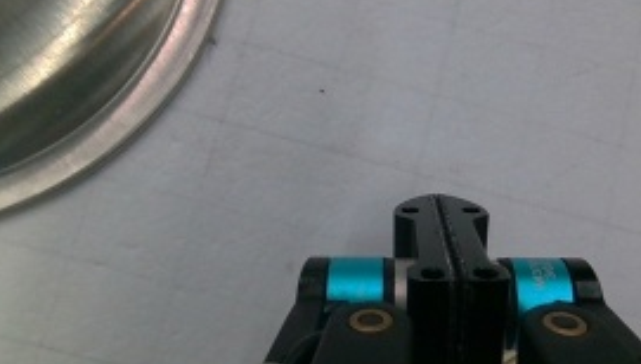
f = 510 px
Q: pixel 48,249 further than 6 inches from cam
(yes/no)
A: no
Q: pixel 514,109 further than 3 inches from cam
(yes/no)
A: yes
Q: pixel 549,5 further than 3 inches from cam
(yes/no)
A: yes
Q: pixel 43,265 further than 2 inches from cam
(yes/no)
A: yes
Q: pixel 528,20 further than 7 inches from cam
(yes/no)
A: no
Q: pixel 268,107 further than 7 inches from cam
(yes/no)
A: no
